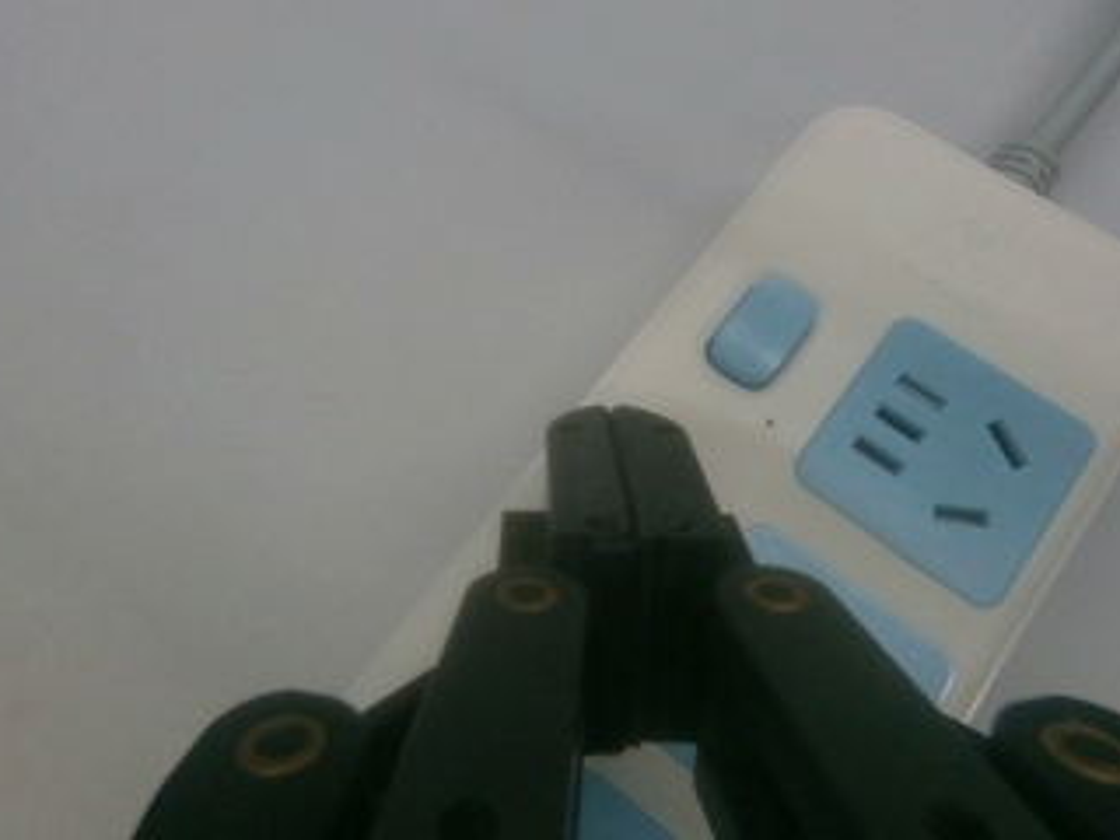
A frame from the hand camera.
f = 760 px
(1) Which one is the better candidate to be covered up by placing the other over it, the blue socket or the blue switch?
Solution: the blue switch
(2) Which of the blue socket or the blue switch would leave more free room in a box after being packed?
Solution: the blue switch
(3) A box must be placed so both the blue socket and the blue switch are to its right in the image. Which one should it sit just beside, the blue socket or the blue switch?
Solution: the blue switch
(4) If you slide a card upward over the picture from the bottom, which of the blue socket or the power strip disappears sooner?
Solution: the blue socket
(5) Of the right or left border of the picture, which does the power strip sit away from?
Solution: left
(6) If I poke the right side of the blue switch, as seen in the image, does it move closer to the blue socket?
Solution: no
